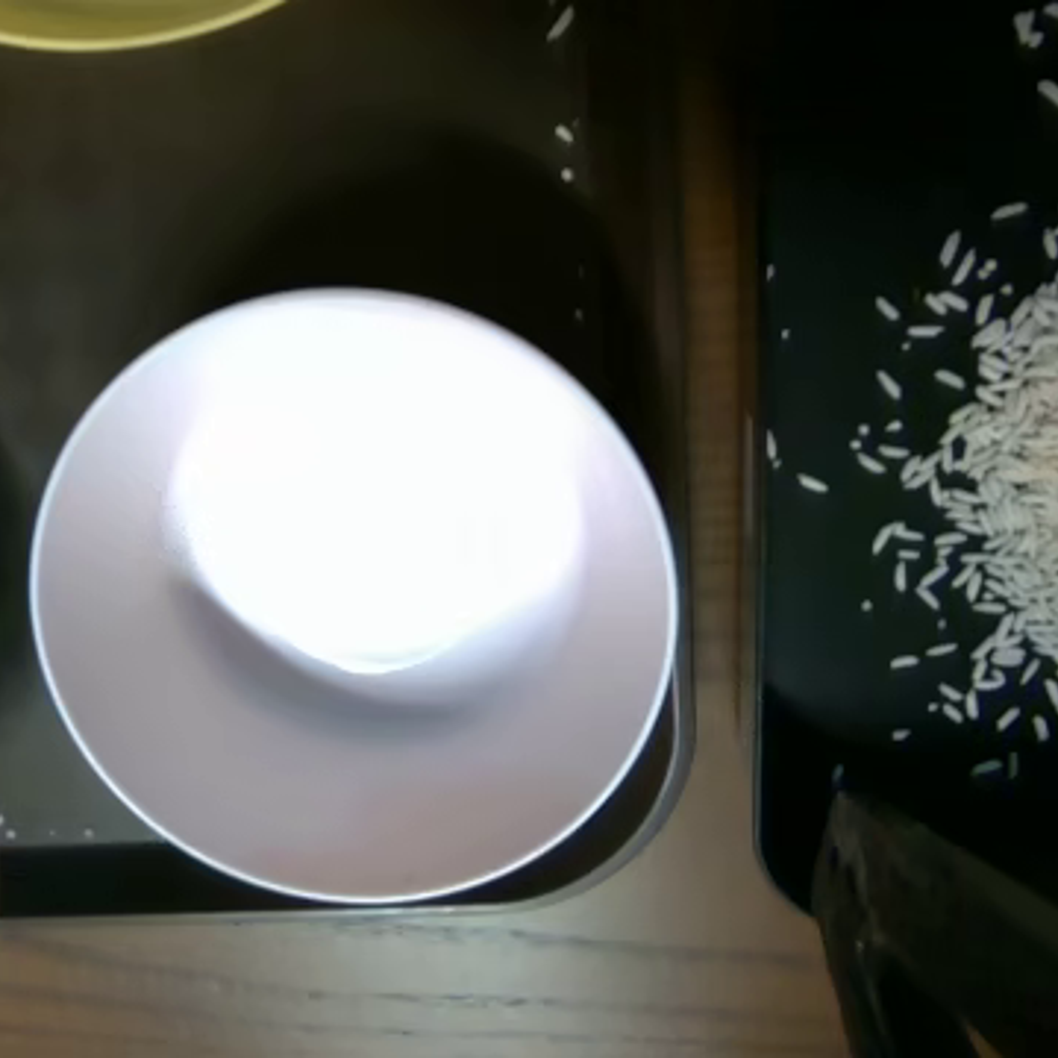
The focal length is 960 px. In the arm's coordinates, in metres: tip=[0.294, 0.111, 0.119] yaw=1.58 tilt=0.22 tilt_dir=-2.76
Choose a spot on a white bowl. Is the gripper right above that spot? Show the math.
White bowl: at (354, 574)
Going straight down, the gripper lands at: (441, 554)
Gap right in the image ≈ -0.020 m
Gap up in the image ≈ -0.006 m
Image right, in the arm's axes = (cos(yaw), sin(yaw)) = (cos(1.58), sin(1.58)) = (-0.009, 1.000)
Image up, in the arm's axes = (-sin(yaw), cos(yaw)) = (-1.000, -0.009)
Move = gap right × image right + gap up × image up = -0.020 × (-0.009, 1.000) + (-0.006) × (-1.000, -0.009) = (0.006, -0.020) m
Goal = tip + move = (0.294, 0.111) + (0.006, -0.020) = (0.300, 0.091) m
Distance to move = √(0.006² + (-0.020)²) = 0.021 m
Lined up (within 0.02 m)? 0.021 ≥ 0.02, so no
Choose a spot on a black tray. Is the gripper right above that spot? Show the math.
Black tray: at (321, 148)
Going straight down, the gripper lands at: (441, 554)
Gap right in the image ≈ -0.025 m
Gap up in the image ≈ 0.086 m
Image right, in the arm's axes = (cos(yaw), sin(yaw)) = (cos(1.58), sin(1.58)) = (-0.009, 1.000)
Image up, in the arm's axes = (-sin(yaw), cos(yaw)) = (-1.000, -0.009)
Move = gap right × image right + gap up × image up = -0.025 × (-0.009, 1.000) + 0.086 × (-1.000, -0.009) = (-0.086, -0.026) m
Goal = tip + move = (0.294, 0.111) + (-0.086, -0.026) = (0.208, 0.085) m
Distance to move = √((-0.086)² + (-0.026)²) = 0.090 m
Lined up (within 0.02 m)? 0.090 ≥ 0.02, so no
